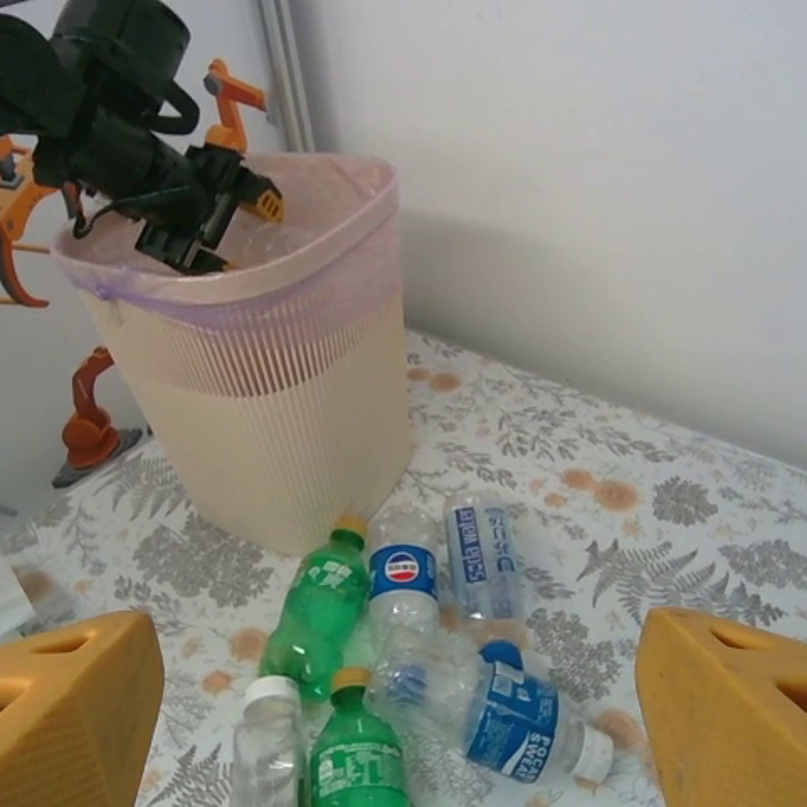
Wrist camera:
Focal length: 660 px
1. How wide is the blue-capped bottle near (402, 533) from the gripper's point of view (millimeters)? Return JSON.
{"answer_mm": 52}
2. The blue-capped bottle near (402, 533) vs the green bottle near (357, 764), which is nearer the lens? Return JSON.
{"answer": "green bottle"}
